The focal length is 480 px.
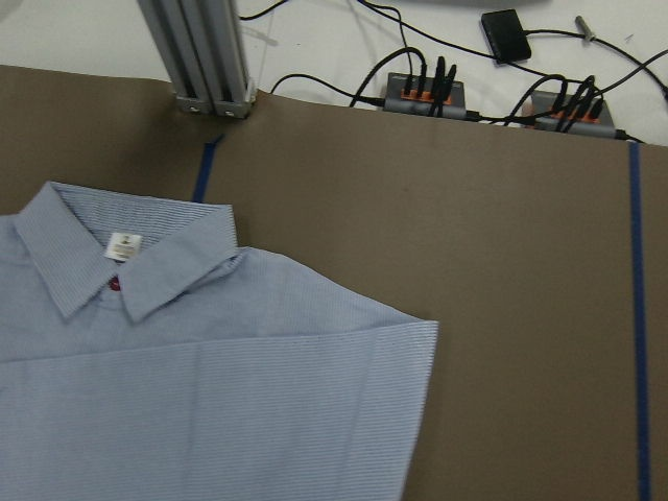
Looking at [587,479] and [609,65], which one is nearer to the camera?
[587,479]

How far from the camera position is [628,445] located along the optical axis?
15.20 inches

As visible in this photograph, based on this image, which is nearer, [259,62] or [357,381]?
[357,381]

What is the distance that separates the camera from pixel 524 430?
0.386m

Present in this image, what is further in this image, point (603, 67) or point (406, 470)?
point (603, 67)

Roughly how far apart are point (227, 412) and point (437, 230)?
0.236m

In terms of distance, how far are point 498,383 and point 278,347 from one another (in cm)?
18.3

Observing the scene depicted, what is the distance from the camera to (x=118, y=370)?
38.7cm

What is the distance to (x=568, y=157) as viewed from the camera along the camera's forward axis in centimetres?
46.0

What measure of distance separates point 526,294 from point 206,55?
33.0 centimetres

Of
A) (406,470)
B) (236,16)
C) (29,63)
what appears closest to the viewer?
(236,16)

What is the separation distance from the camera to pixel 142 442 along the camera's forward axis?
36.6 cm

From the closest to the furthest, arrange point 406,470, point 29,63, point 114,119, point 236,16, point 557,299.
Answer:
1. point 236,16
2. point 406,470
3. point 557,299
4. point 114,119
5. point 29,63

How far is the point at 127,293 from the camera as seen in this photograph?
1.313ft

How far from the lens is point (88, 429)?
367 mm

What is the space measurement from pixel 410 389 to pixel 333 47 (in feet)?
1.418

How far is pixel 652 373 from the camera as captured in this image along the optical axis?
40.4 cm

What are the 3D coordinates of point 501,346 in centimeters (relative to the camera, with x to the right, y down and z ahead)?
(14.0, 8.2, 40.5)

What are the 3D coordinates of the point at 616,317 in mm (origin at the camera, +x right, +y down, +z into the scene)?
(243, 60, 416)

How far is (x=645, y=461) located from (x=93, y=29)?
74.1 cm

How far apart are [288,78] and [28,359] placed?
40.7 centimetres

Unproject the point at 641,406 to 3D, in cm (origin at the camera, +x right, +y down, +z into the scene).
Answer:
(25.2, 13.0, 39.6)

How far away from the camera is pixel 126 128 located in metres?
0.449
